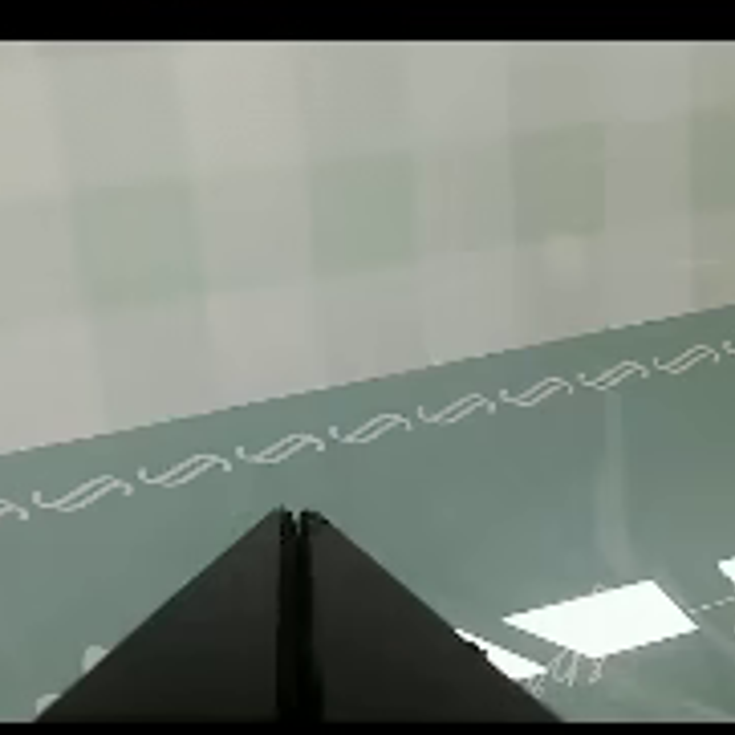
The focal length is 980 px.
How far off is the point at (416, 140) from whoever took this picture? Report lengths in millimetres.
around 341 millimetres
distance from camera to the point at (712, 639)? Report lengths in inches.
around 17.4 inches
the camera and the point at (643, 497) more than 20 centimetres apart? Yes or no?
yes
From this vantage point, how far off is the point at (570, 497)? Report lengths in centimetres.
around 39.9 centimetres
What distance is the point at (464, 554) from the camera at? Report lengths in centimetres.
around 38.3 centimetres
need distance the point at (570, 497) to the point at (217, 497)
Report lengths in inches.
around 5.8 inches
